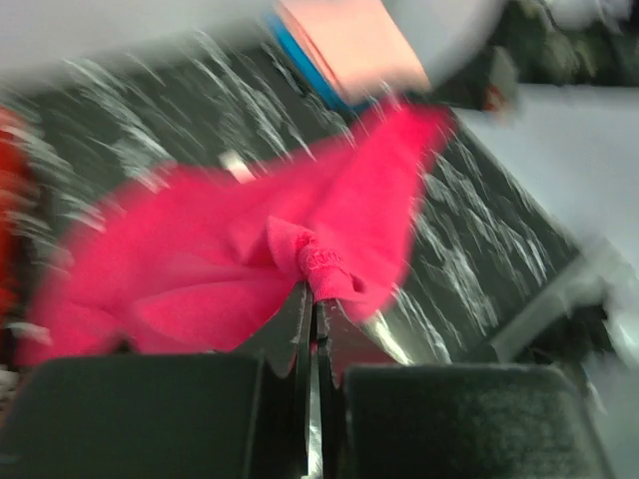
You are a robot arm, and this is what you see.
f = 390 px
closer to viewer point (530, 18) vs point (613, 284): point (530, 18)
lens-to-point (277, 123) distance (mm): 706
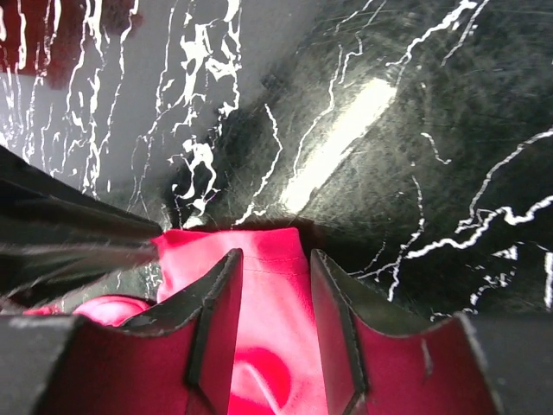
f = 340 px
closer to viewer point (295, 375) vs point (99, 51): point (295, 375)
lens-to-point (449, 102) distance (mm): 107
